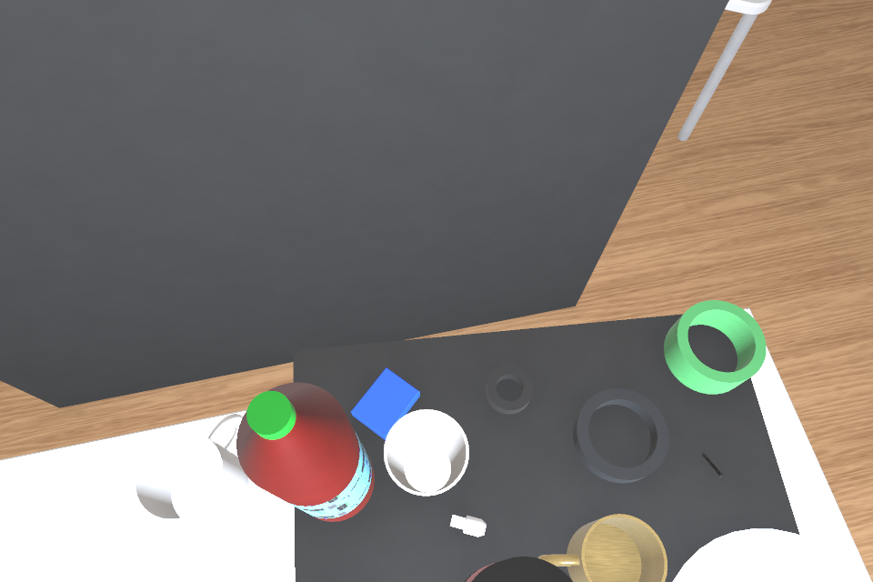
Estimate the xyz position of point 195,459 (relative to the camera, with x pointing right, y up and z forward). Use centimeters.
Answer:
(-27.0, -18.9, 72.1)

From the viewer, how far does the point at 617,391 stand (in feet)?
2.402

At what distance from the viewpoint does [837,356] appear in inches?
59.55

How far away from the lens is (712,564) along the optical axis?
2.187 feet

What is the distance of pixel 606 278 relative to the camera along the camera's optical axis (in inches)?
62.84

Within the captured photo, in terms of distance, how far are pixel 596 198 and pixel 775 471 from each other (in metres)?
0.537

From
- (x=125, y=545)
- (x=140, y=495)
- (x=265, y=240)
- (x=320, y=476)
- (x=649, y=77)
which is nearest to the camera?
(x=320, y=476)

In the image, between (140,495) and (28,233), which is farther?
(28,233)

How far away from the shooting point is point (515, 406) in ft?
2.395

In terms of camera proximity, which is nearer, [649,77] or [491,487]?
[491,487]

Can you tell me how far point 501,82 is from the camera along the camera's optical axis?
0.788 meters

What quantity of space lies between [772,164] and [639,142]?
981 mm

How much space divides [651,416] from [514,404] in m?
0.154

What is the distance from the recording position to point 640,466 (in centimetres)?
69.7

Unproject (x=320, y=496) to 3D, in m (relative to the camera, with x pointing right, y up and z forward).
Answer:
(-0.095, -0.169, 0.526)

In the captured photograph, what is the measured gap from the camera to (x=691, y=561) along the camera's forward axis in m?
0.665

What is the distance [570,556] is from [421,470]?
0.183m
